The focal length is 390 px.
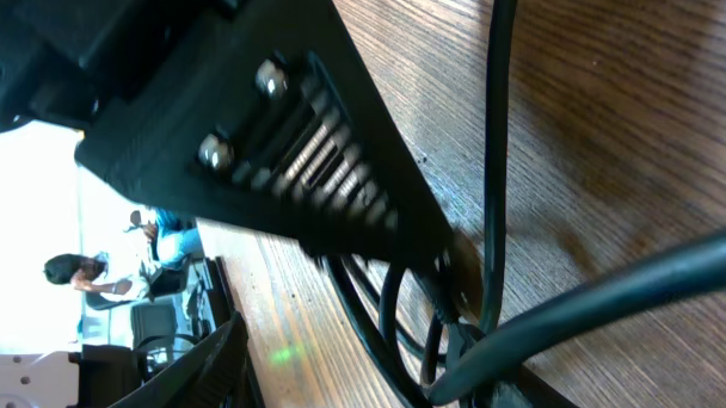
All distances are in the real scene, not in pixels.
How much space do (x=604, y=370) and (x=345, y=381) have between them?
163 mm

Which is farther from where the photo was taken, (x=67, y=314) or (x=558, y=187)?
(x=67, y=314)

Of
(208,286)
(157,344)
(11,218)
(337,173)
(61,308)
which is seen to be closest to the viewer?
(337,173)

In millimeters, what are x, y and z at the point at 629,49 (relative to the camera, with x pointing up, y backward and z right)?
(46, -116, 79)

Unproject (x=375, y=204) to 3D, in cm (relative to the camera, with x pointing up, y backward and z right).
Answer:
(0.0, -10.0, 0.3)

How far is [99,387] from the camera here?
317 millimetres

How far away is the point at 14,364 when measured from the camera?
0.29 m

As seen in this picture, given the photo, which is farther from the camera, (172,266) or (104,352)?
(172,266)

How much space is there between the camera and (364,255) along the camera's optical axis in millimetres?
101

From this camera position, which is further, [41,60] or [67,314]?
[67,314]

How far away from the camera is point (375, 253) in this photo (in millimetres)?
102

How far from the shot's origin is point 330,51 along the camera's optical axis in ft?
0.29

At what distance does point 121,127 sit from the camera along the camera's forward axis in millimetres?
80

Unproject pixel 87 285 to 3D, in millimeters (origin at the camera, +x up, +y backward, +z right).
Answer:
(-478, -2197, -1604)

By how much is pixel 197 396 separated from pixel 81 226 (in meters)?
2.77

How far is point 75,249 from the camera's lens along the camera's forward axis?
2304 millimetres

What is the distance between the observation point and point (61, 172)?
7.086ft

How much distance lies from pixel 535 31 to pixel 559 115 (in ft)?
0.11

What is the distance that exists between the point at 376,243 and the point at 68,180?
2708 mm

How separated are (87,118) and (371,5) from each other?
0.18 metres

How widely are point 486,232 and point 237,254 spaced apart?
33.5 centimetres

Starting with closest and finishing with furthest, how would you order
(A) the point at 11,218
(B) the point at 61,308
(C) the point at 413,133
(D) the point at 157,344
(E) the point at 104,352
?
(C) the point at 413,133 → (E) the point at 104,352 → (D) the point at 157,344 → (A) the point at 11,218 → (B) the point at 61,308

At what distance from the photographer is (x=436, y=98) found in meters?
0.18
